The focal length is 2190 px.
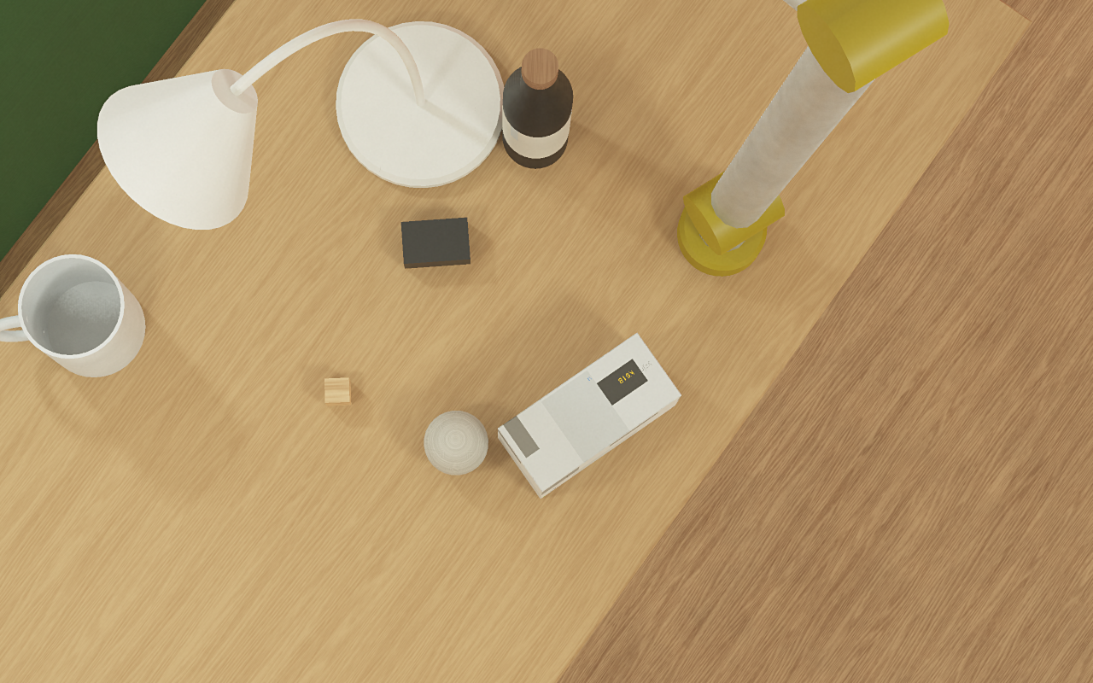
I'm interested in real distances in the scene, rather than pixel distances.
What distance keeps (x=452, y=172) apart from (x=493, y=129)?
0.179ft

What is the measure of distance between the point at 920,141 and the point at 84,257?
756 millimetres

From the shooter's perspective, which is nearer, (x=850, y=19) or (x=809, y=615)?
(x=850, y=19)

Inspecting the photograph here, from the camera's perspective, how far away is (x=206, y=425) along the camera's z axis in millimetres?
1953

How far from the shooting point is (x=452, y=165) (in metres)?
1.976

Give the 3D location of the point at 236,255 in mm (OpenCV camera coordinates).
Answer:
(-280, -77, 1977)

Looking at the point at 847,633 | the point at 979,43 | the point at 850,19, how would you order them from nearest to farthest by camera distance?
the point at 850,19 < the point at 979,43 < the point at 847,633

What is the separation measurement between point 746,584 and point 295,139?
104.2 cm

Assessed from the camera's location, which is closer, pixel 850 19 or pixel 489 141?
pixel 850 19

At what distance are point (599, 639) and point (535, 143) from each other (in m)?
1.024

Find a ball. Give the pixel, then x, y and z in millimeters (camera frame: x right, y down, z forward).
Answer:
(456, 442), at (-78, 88, 1898)

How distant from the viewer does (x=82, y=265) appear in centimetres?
189.4

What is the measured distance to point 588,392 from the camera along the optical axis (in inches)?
74.43

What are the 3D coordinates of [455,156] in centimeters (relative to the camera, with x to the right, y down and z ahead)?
(-8.2, -16.7, 197.7)

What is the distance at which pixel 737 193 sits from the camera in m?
1.728

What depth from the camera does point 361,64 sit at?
1.989 m

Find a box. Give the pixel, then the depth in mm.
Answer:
[588,415], 1887 mm

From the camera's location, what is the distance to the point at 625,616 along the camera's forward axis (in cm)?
276.8

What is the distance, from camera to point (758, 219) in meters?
1.852
